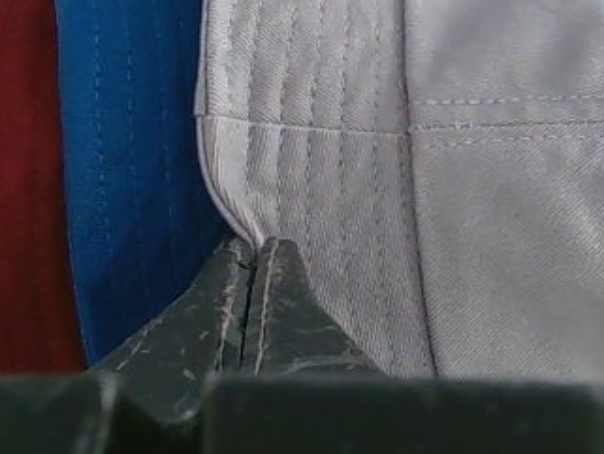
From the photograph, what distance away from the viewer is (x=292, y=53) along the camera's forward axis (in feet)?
0.515

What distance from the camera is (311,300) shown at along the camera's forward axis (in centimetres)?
10.8

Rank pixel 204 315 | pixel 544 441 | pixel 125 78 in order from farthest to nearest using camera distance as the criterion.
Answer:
pixel 125 78
pixel 204 315
pixel 544 441

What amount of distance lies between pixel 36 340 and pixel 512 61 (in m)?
0.118

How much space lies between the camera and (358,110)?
0.160 metres

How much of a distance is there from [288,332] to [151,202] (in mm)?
61

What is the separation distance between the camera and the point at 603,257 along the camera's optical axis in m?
0.154

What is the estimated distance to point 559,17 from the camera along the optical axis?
0.175 metres

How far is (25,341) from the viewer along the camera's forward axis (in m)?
0.141

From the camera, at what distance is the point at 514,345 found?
0.155 m

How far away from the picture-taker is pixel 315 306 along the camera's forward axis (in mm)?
105

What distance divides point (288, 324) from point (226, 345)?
10 mm

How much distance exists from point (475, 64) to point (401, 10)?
0.023 metres

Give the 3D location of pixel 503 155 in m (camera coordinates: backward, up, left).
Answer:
(-0.159, 0.015, -0.043)

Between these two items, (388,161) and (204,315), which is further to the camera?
(388,161)

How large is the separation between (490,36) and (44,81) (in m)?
0.101

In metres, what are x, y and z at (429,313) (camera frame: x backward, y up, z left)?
(-0.153, -0.017, -0.026)

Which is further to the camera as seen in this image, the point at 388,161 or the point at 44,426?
the point at 388,161

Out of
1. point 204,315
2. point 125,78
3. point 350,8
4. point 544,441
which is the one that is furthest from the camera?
point 350,8

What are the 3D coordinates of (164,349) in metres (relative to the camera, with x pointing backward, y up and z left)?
(-0.089, -0.014, 0.016)

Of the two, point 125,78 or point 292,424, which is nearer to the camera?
point 292,424

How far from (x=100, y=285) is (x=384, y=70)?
78 mm

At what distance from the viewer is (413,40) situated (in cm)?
16.8
